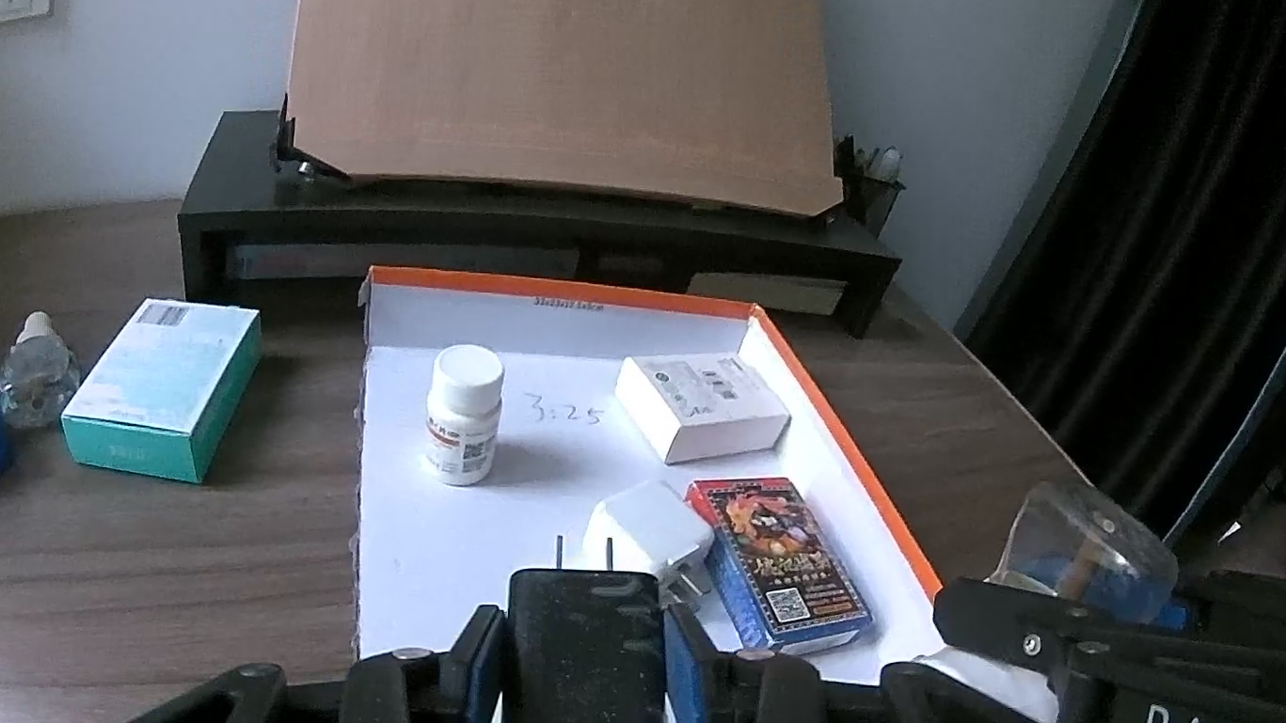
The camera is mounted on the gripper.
1. Suppose a robot must pull the teal box near <155, 403>, not push it, so it lines up with the image centre. Which side of the teal box near <155, 403> should the gripper hold, right or left?
Right.
2. Viewed upside down, would the black adapter look higher in the photo than the white charger?
Yes.
